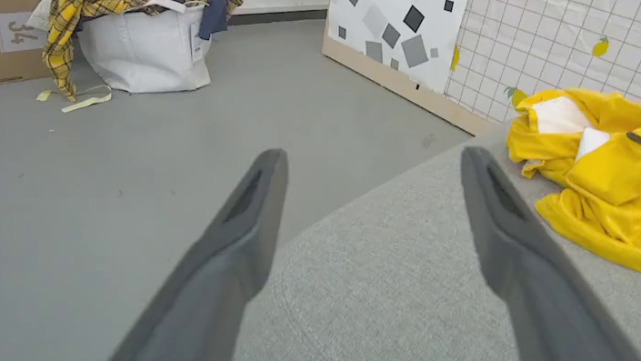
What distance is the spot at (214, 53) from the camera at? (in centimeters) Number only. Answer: 157.3
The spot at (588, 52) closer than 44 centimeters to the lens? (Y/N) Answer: N
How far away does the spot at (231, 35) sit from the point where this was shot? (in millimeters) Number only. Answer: 1753
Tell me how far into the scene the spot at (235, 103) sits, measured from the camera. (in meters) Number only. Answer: 1.296
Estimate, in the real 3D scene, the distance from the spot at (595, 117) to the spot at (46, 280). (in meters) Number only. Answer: 0.799
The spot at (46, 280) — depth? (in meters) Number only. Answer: 0.743
